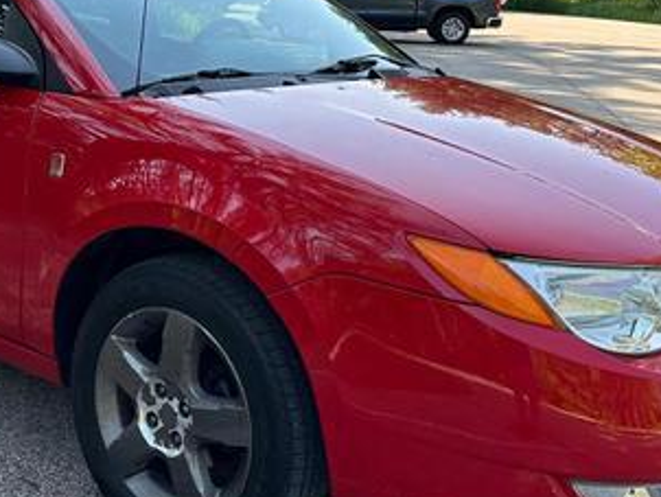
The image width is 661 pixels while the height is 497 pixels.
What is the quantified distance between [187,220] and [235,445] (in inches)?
20.4

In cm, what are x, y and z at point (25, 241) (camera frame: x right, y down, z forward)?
(-81, -1, 247)

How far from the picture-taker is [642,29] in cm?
2882

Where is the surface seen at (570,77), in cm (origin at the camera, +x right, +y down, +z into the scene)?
(326, -236, 1344)

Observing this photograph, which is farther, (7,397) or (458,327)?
(7,397)

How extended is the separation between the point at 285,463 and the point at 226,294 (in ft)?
1.24

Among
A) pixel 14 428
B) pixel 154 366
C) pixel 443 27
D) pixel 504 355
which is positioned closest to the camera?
pixel 504 355

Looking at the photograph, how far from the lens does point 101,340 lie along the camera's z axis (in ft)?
7.76

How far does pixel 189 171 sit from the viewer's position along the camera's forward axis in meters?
2.17

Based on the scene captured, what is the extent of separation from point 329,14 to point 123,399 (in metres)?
1.70

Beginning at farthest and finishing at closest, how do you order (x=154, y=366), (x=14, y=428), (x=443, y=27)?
(x=443, y=27) → (x=14, y=428) → (x=154, y=366)

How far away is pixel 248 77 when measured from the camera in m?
2.69

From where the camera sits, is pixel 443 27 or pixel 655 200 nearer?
pixel 655 200

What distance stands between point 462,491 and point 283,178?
0.73 metres

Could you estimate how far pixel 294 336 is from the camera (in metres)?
2.07

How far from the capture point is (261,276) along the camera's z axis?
2081 mm

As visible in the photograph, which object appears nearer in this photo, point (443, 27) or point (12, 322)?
point (12, 322)

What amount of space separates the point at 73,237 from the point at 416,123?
3.05 feet

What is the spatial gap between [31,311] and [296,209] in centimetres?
89

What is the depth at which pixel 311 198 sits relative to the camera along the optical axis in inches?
80.8

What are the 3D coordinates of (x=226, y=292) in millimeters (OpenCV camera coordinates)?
(-232, 96, 2130)

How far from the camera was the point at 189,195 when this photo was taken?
2.15 metres

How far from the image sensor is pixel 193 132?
2227 mm
